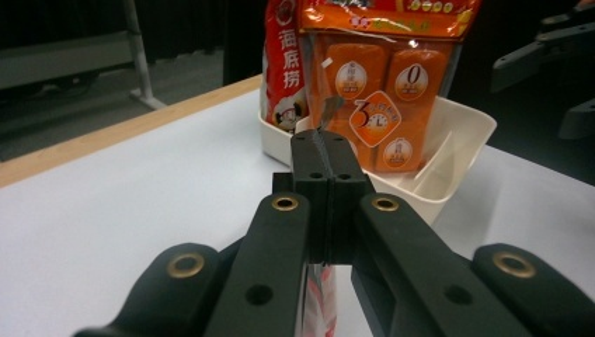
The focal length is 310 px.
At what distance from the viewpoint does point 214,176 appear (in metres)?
0.342

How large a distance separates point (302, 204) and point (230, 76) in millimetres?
1551

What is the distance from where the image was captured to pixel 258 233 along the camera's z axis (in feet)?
0.218

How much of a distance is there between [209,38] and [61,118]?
1.325m

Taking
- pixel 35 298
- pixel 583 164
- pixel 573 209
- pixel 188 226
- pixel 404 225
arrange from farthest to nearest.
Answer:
pixel 583 164
pixel 573 209
pixel 188 226
pixel 35 298
pixel 404 225

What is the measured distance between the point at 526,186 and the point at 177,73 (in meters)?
2.209

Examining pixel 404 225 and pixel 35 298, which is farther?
pixel 35 298

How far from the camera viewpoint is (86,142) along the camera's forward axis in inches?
15.25

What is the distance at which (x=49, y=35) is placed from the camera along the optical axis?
1.621 meters

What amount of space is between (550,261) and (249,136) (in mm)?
361

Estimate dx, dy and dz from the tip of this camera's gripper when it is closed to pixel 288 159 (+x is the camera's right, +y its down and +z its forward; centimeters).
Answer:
(-1.5, -0.7, 24.6)

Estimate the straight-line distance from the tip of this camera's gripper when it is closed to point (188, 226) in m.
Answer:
0.211

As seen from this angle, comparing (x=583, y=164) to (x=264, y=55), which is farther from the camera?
(x=583, y=164)

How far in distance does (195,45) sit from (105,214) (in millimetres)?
2446

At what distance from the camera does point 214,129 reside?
1.374 ft

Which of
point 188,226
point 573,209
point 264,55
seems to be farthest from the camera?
point 573,209

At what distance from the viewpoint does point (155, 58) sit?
220.2 cm

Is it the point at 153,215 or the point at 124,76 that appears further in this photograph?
the point at 124,76

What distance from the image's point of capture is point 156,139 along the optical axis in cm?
38.5

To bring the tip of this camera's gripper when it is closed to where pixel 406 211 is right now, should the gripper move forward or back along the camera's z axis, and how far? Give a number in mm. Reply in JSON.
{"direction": "back", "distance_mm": 32}

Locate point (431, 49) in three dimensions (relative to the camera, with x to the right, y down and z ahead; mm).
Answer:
(136, -121, 308)

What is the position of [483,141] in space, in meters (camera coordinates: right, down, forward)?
(0.181, -0.027, 0.294)

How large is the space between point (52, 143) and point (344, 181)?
172.8 centimetres

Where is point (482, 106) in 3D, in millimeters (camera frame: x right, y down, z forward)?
(294, -100, 482)

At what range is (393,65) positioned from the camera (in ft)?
1.012

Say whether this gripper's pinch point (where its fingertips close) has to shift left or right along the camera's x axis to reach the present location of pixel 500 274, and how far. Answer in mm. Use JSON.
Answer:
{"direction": "right", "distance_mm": 32}

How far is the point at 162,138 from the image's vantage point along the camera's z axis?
389mm
